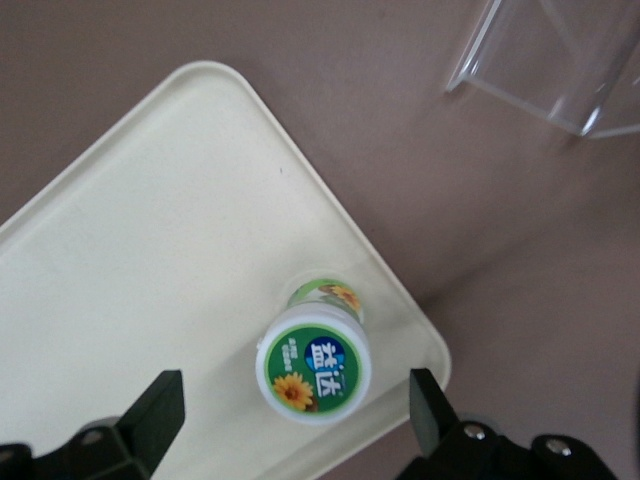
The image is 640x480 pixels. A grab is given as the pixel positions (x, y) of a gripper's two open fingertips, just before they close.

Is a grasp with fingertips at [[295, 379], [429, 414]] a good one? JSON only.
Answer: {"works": false, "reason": "finger_hits_object"}

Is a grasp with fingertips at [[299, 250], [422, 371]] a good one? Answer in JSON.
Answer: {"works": false, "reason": "slips"}

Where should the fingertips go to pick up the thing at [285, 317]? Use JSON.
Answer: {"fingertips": [[249, 329], [387, 361]]}

